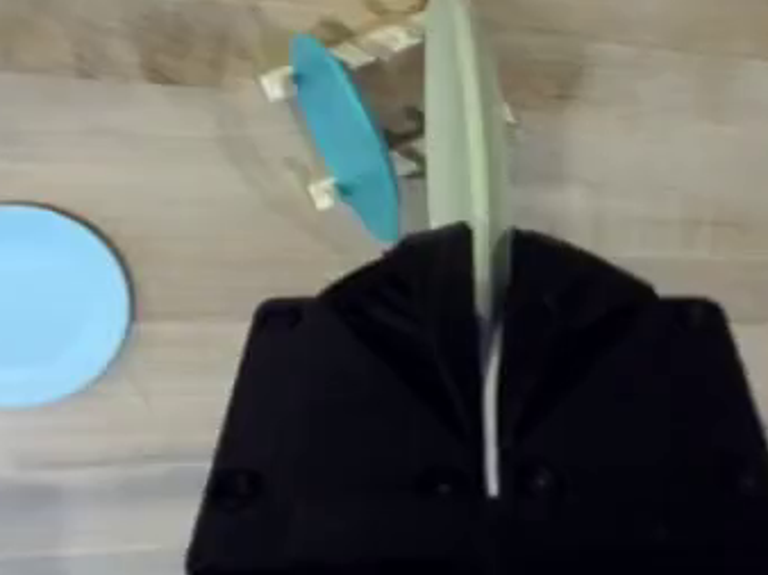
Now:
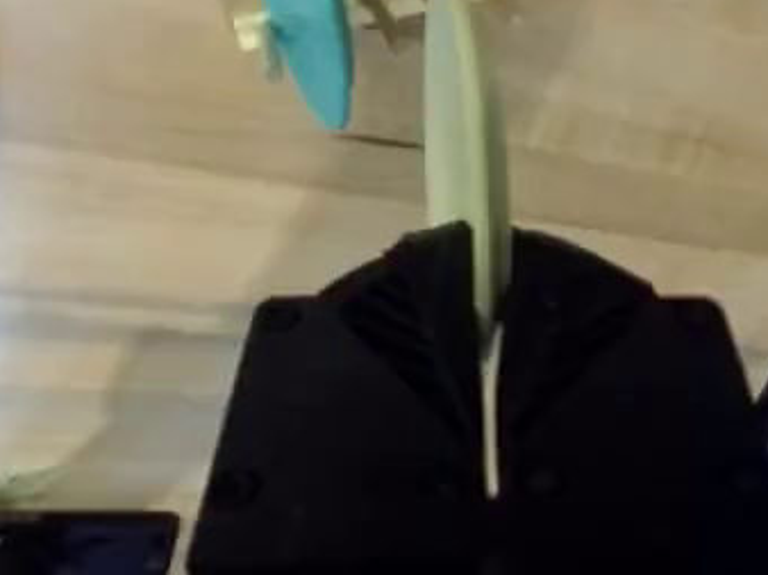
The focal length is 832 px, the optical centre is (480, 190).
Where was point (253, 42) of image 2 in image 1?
[326, 202]
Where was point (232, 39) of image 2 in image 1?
[311, 203]
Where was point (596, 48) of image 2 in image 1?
[602, 160]
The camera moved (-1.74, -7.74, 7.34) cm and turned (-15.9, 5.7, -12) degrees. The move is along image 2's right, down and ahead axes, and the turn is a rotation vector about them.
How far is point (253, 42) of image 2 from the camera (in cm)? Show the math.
Same point in image 1: (326, 202)
Lens distortion: small
Without the rotation = (326, 202) rotated by (15.9, -5.7, 12) degrees = (256, -79)
Parallax in y = -79 − 42 = -121 px
Pixels from centre = -79 − 190 = -269 px
Depth = (focal length × move down − pixels from centre × move ahead) / parallax = (832 × (-7.74) − (-269) × 7.34) / (-121) = (-6439.68 − (-1974.46)) / (-121) = -4465.22 / (-121) = 36.9 cm
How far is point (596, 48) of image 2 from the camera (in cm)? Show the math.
Same point in image 1: (602, 160)
Lens distortion: small
Without the rotation = (602, 160) rotated by (15.9, -5.7, 12) degrees = (551, -58)
Parallax in y = -58 − 48 = -106 px
Pixels from centre = -58 − 190 = -248 px
Depth = (focal length × move down − pixels from centre × move ahead) / parallax = (832 × (-7.74) − (-248) × 7.34) / (-106) = (-6439.68 − (-1820.32)) / (-106) = -4619.36 / (-106) = 43.6 cm
